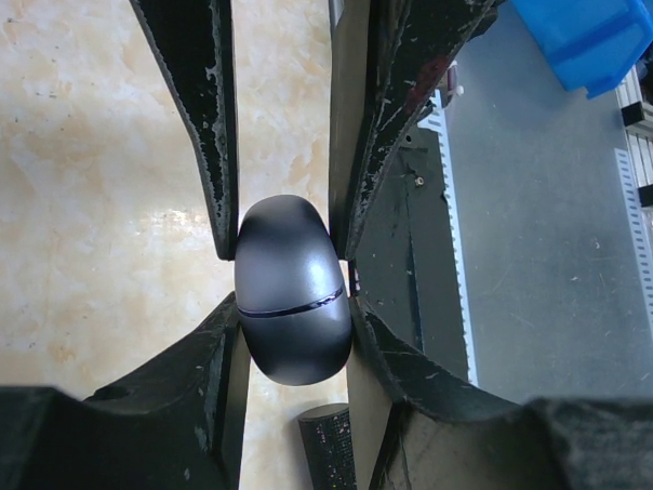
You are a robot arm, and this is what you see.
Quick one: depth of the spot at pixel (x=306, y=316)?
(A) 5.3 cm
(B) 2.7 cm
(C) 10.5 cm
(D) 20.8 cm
C
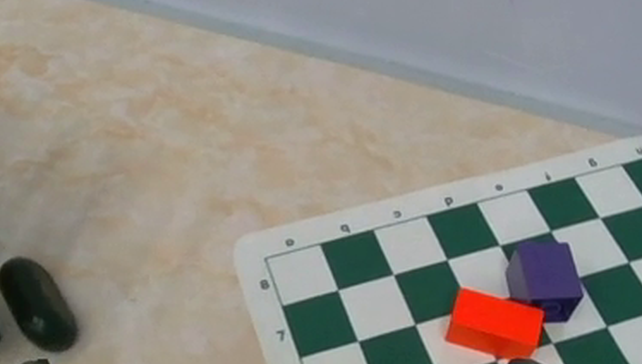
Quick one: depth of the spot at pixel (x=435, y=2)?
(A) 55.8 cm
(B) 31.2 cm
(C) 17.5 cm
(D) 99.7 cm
A
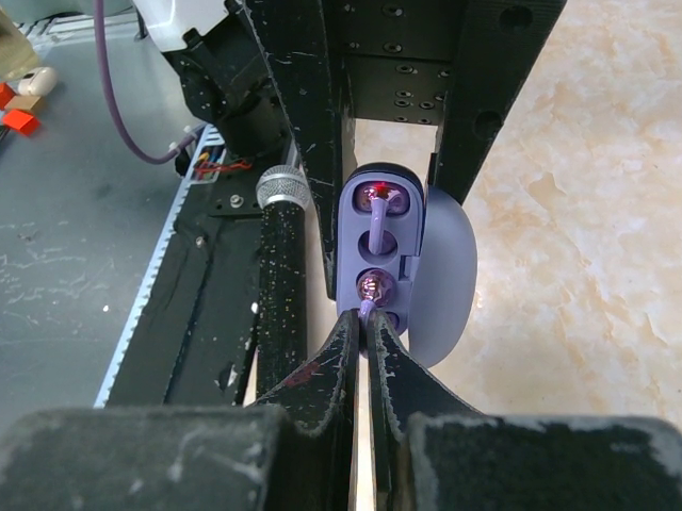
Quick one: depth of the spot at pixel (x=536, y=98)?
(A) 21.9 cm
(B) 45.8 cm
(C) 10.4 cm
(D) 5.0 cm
B
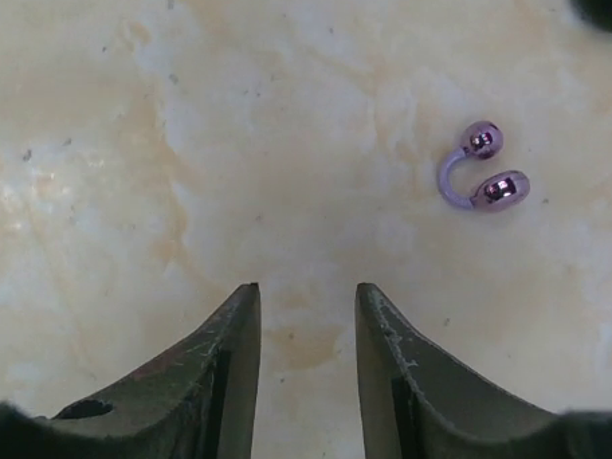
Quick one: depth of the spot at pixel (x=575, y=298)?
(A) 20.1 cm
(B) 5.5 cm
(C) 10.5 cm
A
